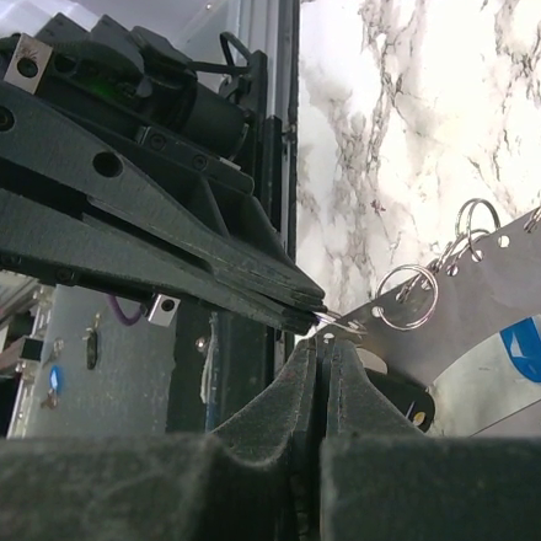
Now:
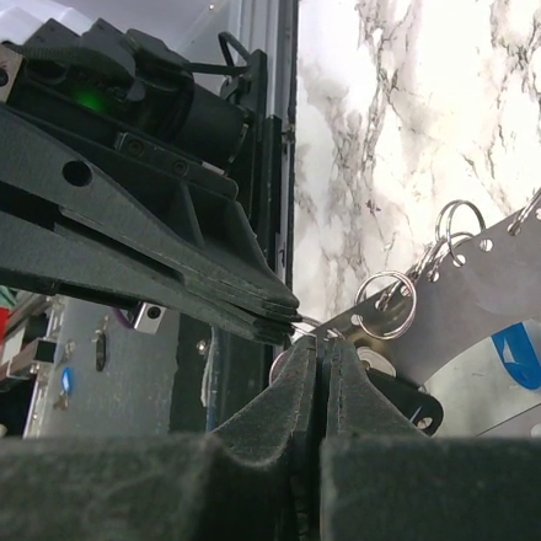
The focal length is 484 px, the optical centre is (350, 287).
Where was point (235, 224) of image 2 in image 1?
[254, 219]
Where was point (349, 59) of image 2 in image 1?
[353, 62]
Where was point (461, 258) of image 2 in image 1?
[479, 254]
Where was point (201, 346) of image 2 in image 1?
[200, 343]
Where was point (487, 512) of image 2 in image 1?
on the gripper
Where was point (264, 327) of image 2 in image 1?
[292, 317]
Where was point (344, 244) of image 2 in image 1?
[349, 242]
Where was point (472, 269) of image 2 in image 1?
[490, 264]
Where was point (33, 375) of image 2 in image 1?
[18, 374]
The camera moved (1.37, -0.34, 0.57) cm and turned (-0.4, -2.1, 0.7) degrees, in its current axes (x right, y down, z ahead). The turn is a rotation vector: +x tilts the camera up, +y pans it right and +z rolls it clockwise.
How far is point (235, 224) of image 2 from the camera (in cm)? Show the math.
Match in image 1: (254, 219)
Lens distortion: small
With the camera's turn undone = (254, 219) rotated by (0.4, 2.1, -0.7) degrees = (271, 217)
Disparity in x = 271 − 235 = 36 px
Pixels from centre = 271 − 350 = -79 px
Depth = (focal length × move right − pixels from centre × move ahead) / disparity = (484 × 1.37 − (-79) × 0.57) / 36 = (663.08 − (-45.03)) / 36 = 708.11 / 36 = 19.7 cm
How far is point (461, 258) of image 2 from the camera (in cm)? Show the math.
Match in image 1: (479, 254)
Lens distortion: small
With the camera's turn undone = (479, 254) rotated by (0.4, 2.1, -0.7) degrees = (498, 249)
Disparity in x = 498 − 461 = 37 px
Pixels from centre = 498 − 350 = 148 px
Depth = (focal length × move right − pixels from centre × move ahead) / disparity = (484 × 1.37 − 148 × 0.57) / 37 = (663.08 − 84.36) / 37 = 578.72 / 37 = 15.6 cm
